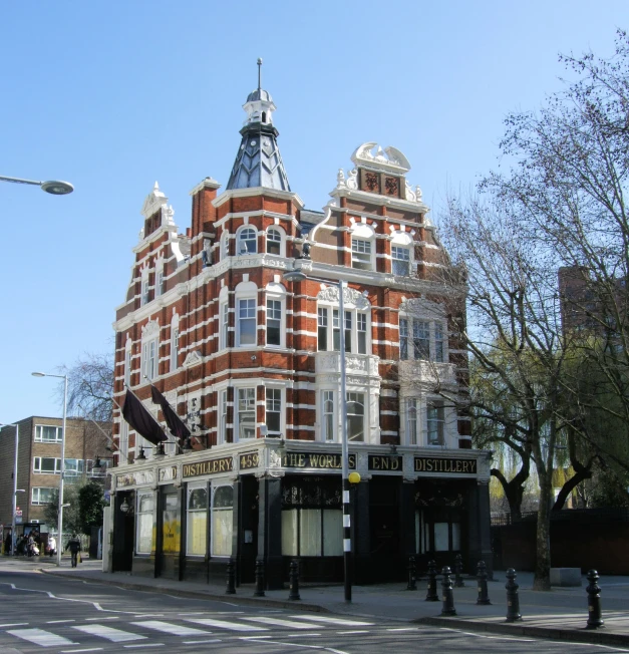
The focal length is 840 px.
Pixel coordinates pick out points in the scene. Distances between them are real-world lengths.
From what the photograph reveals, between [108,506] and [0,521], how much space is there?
124ft

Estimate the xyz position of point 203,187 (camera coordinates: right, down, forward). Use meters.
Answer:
(-4.70, -5.91, 35.47)

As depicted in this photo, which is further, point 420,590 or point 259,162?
point 259,162

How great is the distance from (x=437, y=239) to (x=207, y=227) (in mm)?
10133

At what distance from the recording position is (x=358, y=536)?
30.6 meters

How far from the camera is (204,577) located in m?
32.3

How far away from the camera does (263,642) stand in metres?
14.6

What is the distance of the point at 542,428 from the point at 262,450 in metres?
12.1

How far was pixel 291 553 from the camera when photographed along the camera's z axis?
100 feet

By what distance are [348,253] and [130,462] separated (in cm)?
1503

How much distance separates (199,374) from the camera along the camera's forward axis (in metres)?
33.6

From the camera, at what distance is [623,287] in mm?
20953

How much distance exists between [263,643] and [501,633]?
526 centimetres

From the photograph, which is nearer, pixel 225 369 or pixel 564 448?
pixel 225 369

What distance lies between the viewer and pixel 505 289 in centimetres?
2516

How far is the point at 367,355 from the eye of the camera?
32.2m

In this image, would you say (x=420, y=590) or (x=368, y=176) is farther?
(x=368, y=176)

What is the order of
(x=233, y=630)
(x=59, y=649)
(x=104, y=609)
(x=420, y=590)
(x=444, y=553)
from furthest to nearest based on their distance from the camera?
1. (x=444, y=553)
2. (x=420, y=590)
3. (x=104, y=609)
4. (x=233, y=630)
5. (x=59, y=649)

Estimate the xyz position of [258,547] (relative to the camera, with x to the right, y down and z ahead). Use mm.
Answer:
(-1944, 7620, 29062)

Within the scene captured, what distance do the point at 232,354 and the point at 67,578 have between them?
1453cm

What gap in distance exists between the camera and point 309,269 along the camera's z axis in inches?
1259

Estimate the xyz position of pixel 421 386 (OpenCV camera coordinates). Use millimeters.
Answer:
(3860, 2147, 30203)

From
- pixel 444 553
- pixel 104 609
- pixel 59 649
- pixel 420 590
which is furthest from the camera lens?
pixel 444 553
